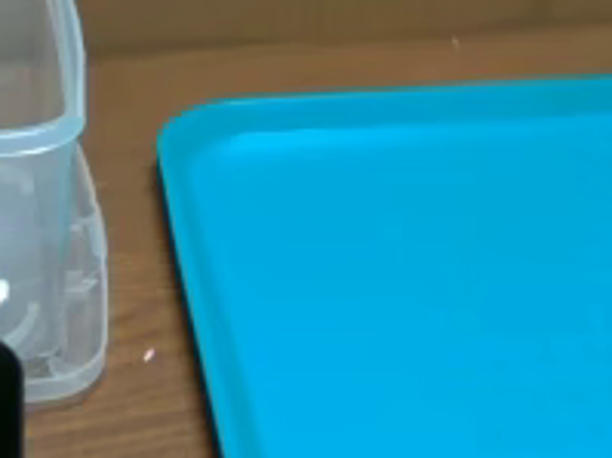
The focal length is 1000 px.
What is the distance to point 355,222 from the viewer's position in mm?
455

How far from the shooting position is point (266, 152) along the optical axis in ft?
1.658

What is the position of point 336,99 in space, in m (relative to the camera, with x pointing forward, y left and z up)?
(0.527, -0.013, 0.067)

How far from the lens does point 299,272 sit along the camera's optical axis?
0.420 metres

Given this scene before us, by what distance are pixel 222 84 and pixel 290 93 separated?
0.131 feet

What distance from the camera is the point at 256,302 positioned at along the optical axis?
0.401 meters

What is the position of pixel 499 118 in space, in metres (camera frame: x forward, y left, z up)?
(0.546, -0.096, 0.058)

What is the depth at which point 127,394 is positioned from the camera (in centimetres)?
35.3

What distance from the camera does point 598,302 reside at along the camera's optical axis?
0.416 meters

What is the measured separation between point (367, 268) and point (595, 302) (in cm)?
8.5

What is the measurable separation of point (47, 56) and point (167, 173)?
81 mm

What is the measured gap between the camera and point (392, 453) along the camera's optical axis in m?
0.338

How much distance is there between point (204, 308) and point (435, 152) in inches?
7.06

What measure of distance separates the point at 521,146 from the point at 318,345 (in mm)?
194

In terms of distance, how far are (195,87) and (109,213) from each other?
0.464 ft

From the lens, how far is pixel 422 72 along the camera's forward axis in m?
0.600

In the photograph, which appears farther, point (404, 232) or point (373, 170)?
point (373, 170)

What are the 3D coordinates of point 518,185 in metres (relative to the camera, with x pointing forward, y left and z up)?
(0.489, -0.093, 0.020)

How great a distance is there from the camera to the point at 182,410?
348 millimetres
